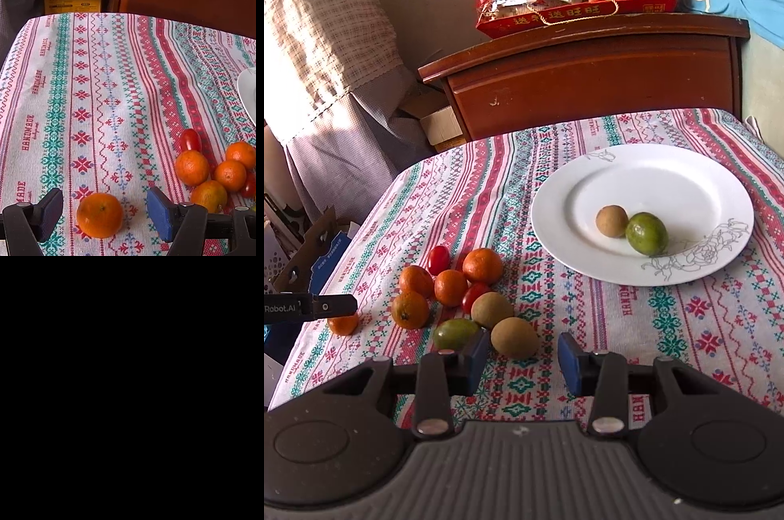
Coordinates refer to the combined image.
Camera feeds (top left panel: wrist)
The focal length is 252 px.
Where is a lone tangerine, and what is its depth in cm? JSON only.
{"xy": [100, 215], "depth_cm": 15.9}
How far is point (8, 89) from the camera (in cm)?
25.7
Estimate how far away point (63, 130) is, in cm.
22.9
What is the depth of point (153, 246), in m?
0.169
